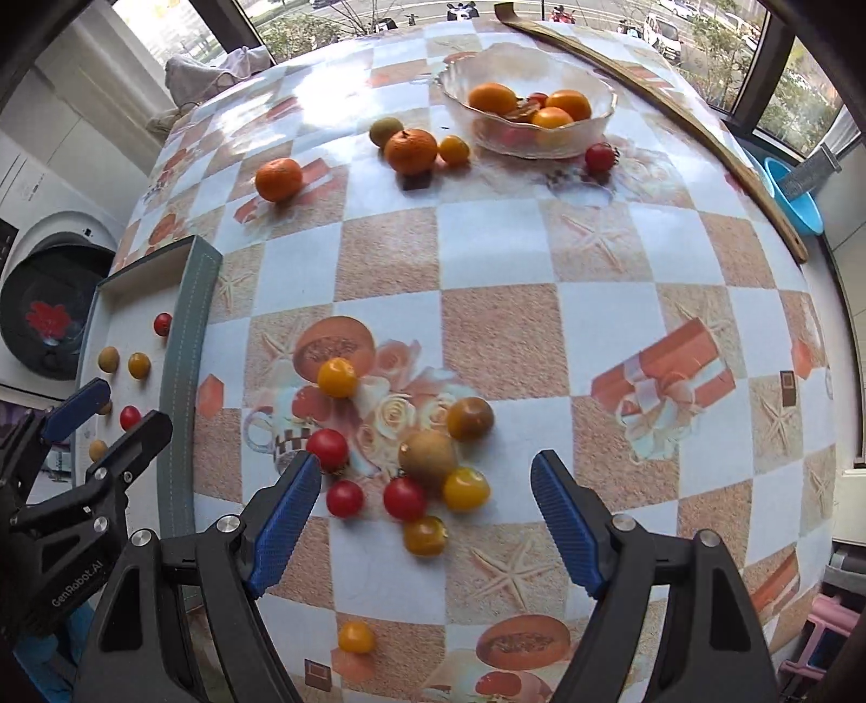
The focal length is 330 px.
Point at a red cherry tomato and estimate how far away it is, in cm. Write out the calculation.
Position in the image: (404, 499)
Opposite edges: (383, 499), (426, 499)
Span in pixels = 426 - 383 = 43 px
True span ≈ 2.0 cm
Depth = focal length · true span / span in pixels = 330 · 2.0 / 43 = 15.3 cm
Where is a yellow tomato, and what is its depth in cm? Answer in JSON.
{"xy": [467, 489], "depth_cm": 14.3}
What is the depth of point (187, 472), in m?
0.18
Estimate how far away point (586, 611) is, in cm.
13.0
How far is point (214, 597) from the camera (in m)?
0.04
